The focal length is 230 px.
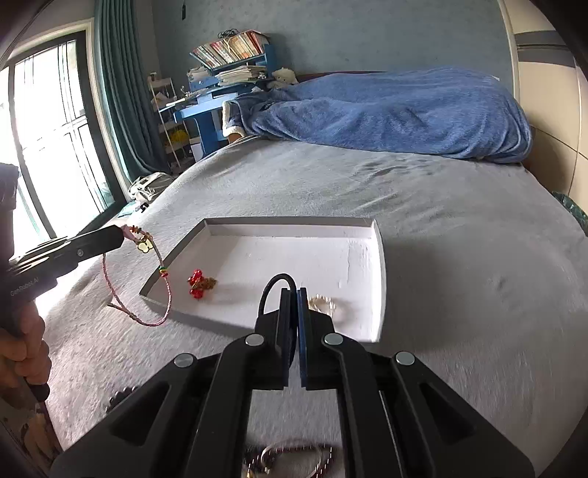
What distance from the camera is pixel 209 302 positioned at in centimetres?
27.4

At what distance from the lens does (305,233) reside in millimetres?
348

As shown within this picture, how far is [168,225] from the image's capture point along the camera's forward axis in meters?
0.460

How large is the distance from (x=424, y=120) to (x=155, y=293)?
3.193ft

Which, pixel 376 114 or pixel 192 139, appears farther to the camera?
pixel 192 139

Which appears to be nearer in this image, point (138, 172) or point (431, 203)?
point (431, 203)

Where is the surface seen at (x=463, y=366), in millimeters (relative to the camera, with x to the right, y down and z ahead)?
(170, 124, 149)

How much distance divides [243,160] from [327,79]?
691 mm

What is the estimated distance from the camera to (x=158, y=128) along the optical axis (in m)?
1.687

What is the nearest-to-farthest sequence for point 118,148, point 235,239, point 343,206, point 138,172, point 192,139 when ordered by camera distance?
1. point 235,239
2. point 343,206
3. point 118,148
4. point 138,172
5. point 192,139

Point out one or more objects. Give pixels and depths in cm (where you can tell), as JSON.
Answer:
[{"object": "pink bracelet", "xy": [162, 272]}, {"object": "white tray", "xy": [379, 257], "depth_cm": 25.1}]

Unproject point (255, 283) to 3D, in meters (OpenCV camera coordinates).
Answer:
(-0.046, 0.055, 0.291)

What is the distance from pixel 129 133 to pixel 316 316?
209.9cm

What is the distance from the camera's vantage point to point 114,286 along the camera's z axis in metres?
0.318

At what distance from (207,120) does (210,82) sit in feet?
1.239

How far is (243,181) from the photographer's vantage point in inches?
23.72

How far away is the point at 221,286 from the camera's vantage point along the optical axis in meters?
0.294

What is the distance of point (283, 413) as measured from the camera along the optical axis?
0.512 feet
